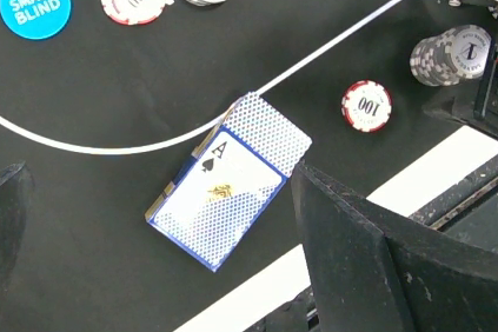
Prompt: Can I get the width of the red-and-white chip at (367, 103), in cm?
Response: 4.2 cm.

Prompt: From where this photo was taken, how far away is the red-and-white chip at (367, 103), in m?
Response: 0.369 m.

